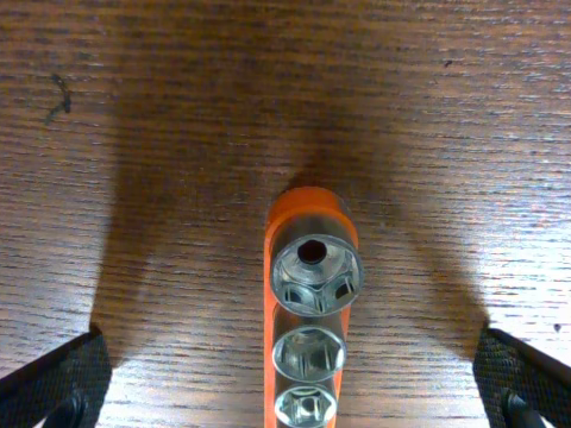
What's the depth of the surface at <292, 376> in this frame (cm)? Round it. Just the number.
7

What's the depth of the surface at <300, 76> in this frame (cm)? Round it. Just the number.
7

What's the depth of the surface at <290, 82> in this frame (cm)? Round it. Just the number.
7

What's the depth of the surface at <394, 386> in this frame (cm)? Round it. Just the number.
10

